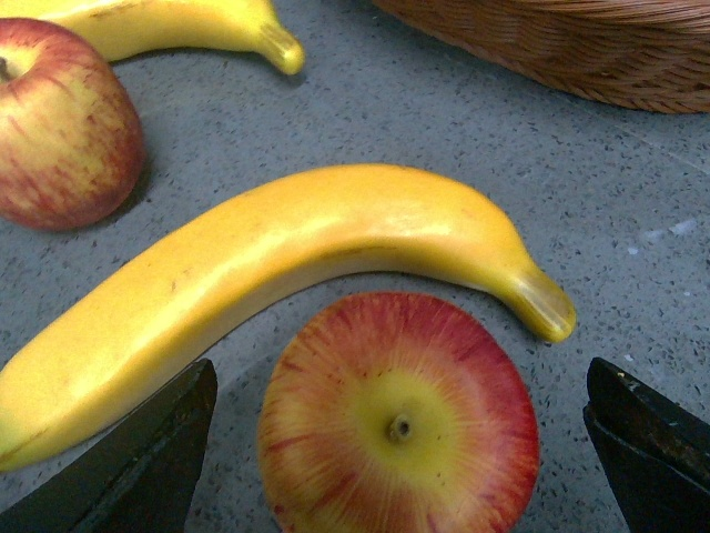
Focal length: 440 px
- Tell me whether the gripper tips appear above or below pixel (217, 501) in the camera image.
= above
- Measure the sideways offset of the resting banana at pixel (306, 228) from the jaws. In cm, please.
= 2.4 left
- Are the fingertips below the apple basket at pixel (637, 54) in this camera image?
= yes
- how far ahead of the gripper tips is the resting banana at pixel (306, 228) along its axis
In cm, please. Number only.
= 5.5
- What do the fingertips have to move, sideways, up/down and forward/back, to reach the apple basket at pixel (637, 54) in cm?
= 10.6 right, then 5.7 up, then 12.1 forward
